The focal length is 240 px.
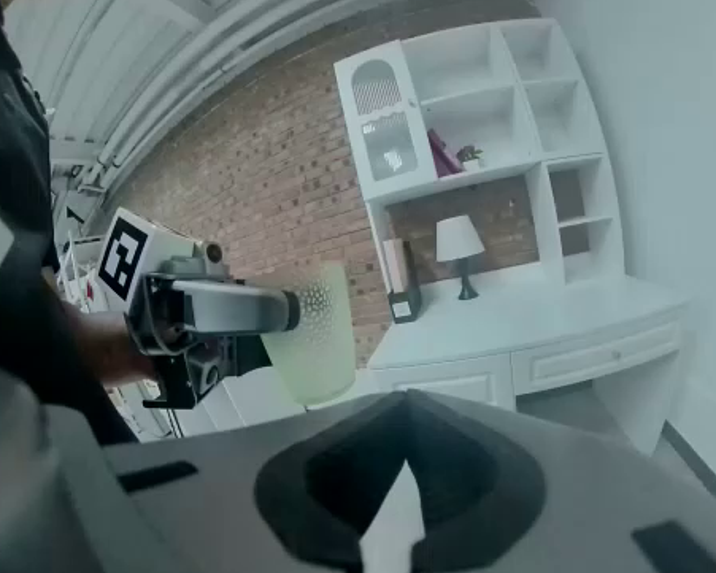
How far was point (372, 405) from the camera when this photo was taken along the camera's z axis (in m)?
0.092

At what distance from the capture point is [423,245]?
116.9 centimetres

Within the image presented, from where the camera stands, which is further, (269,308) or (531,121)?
(531,121)

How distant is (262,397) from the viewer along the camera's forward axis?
1.119 meters

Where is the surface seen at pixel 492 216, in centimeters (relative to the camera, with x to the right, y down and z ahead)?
(64.6, -34.3, 101.1)

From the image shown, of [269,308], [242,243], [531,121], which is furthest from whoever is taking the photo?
[242,243]

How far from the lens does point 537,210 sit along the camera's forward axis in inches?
31.46

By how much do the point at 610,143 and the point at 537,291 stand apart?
0.773 meters

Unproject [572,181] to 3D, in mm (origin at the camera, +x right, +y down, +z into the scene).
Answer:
(961, -488, 764)

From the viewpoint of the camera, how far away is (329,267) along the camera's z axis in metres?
0.172

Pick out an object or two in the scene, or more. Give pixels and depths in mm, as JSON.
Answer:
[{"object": "cup", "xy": [318, 335], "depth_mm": 172}]

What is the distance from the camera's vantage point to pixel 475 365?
22.05 inches

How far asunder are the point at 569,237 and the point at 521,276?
1.031 ft

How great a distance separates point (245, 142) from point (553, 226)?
5.928 feet

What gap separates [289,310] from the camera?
0.143 m

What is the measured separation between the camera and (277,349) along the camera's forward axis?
6.90 inches

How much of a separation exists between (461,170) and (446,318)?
588 millimetres

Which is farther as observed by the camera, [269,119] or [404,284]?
[269,119]
